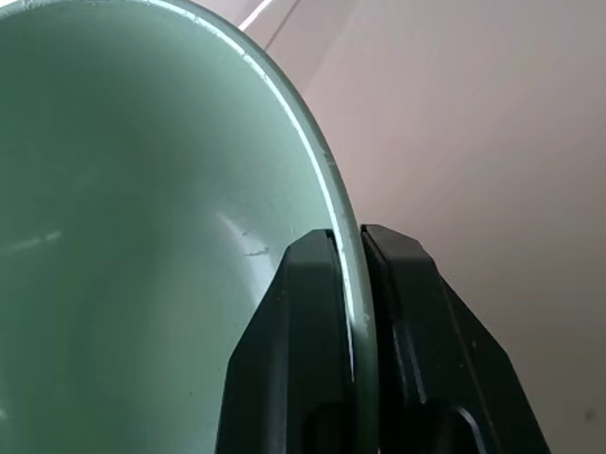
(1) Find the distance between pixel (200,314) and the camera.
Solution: 5.2 inches
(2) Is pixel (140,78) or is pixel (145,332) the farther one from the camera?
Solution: pixel (145,332)
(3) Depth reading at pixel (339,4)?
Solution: 7.8 inches
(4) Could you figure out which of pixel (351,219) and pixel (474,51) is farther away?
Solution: pixel (474,51)
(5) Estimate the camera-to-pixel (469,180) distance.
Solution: 5.7 inches
